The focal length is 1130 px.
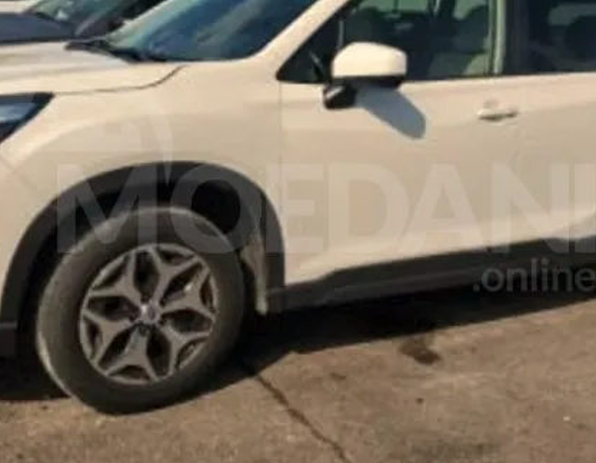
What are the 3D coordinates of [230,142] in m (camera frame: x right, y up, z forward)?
(-0.24, 0.32, 4.04)

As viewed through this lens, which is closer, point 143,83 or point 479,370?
point 143,83

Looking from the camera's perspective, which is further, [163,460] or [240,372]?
[240,372]

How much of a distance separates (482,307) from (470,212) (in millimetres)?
956

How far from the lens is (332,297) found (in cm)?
445

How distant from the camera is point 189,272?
13.3 ft

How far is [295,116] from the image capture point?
4.18 meters

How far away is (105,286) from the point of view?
391 centimetres

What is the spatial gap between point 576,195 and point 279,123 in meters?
1.66

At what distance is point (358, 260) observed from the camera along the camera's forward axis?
14.6ft

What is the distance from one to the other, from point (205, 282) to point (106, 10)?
6.45 metres

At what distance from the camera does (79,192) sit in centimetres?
379

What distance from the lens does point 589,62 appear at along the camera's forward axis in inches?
201

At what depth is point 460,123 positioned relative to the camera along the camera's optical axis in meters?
4.58

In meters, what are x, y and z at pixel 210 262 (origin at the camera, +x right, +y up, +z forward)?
(-0.32, -0.11, 4.09)

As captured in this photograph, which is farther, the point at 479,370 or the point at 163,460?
the point at 479,370

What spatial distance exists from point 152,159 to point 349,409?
1186mm

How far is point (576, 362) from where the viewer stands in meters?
4.84

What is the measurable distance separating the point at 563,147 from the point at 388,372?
4.20 ft

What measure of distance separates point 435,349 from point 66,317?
69.7 inches

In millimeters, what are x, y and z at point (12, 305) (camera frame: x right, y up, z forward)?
(-954, -245, 3767)
